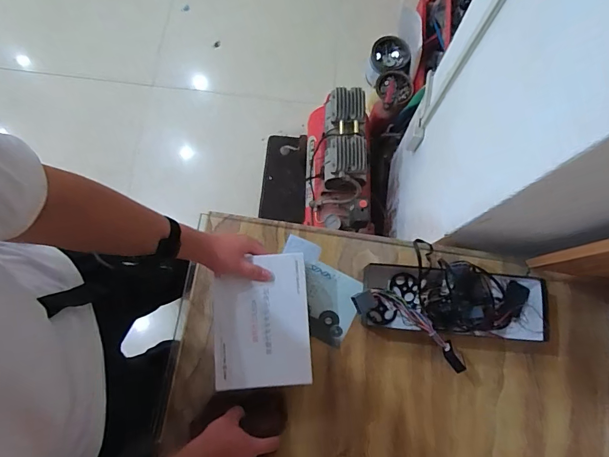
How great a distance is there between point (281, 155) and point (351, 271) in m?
0.954

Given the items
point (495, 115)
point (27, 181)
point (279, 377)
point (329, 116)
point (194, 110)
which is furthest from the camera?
point (194, 110)

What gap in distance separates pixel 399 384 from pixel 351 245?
0.287 m

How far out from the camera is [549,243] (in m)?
0.770

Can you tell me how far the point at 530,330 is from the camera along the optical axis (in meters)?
0.747

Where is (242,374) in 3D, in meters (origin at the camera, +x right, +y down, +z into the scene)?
(-0.108, 0.253, 0.665)

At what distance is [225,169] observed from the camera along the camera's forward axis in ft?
5.885

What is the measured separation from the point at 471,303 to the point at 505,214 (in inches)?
8.07

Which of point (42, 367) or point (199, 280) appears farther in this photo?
point (199, 280)

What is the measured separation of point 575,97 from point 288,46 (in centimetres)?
146.6

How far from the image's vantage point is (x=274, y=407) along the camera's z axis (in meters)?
0.705

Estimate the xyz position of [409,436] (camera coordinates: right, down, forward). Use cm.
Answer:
(20.0, 39.4, 72.9)

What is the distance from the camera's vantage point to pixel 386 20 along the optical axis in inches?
63.23

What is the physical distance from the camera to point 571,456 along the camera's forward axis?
2.402 ft

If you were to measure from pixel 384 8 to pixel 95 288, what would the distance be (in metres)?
1.622

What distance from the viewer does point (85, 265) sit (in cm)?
64.9

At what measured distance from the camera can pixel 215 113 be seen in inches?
69.59

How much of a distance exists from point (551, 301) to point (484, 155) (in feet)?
1.131

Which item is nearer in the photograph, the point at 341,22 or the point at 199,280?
the point at 199,280

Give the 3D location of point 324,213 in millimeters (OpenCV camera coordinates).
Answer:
(66, -51, 1279)

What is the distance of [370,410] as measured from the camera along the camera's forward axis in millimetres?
739

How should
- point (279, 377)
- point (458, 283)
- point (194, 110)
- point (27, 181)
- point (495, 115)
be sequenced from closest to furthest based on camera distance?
1. point (27, 181)
2. point (279, 377)
3. point (458, 283)
4. point (495, 115)
5. point (194, 110)

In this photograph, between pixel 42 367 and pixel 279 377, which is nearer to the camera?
pixel 42 367
